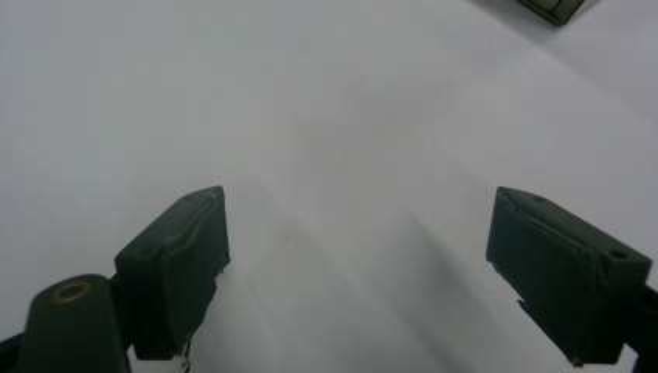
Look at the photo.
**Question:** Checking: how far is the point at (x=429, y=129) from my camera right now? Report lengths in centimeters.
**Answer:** It's 14.6 centimeters away.

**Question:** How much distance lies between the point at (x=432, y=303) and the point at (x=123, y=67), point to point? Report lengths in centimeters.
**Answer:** I get 16.2 centimeters.

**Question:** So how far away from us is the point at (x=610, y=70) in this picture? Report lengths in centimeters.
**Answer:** Roughly 17.0 centimeters from the viewpoint.

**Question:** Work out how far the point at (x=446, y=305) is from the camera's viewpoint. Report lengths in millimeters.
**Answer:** Close to 120 millimeters.

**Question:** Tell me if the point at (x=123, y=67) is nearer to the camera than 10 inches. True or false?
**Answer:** true

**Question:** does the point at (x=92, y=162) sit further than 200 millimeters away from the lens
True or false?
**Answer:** false

